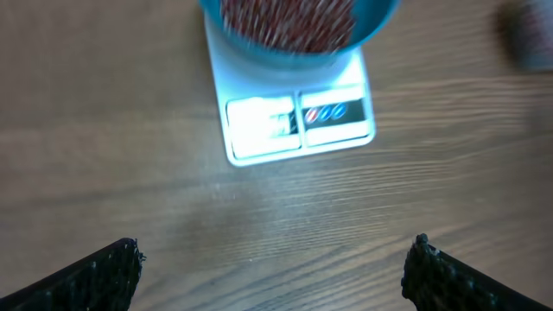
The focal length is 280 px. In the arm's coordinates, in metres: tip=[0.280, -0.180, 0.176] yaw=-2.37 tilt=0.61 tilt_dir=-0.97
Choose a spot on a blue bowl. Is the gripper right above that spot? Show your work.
Blue bowl: at (367, 14)
Going straight down, the gripper lands at: (253, 216)
Error right in the picture: about 0.096 m
Error up in the picture: about 0.183 m
Picture right, in the arm's axes = (cos(yaw), sin(yaw)) = (cos(-2.37), sin(-2.37)) = (-0.717, -0.697)
Picture up, in the arm's axes = (-sin(yaw), cos(yaw)) = (0.697, -0.717)
Move = error right * picture right + error up * picture up = 0.096 * (-0.717, -0.697) + 0.183 * (0.697, -0.717) = (0.059, -0.198) m
Goal = tip + move = (0.280, -0.180) + (0.059, -0.198) = (0.339, -0.378) m
Distance to move = sqrt(0.059^2 + (-0.198)^2) = 0.207 m
Lined up (within 0.02 m)? 0.207 >= 0.02, so no
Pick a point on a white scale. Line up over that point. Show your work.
White scale: at (296, 112)
Going straight down, the gripper lands at: (253, 216)
Error right in the picture: about 0.040 m
Error up in the picture: about 0.102 m
Picture right, in the arm's axes = (cos(yaw), sin(yaw)) = (cos(-2.37), sin(-2.37)) = (-0.717, -0.697)
Picture up, in the arm's axes = (-sin(yaw), cos(yaw)) = (0.697, -0.717)
Move = error right * picture right + error up * picture up = 0.040 * (-0.717, -0.697) + 0.102 * (0.697, -0.717) = (0.042, -0.101) m
Goal = tip + move = (0.280, -0.180) + (0.042, -0.101) = (0.322, -0.281) m
Distance to move = sqrt(0.042^2 + (-0.101)^2) = 0.109 m
Already lined up (within 0.02 m)? 0.109 >= 0.02, so no
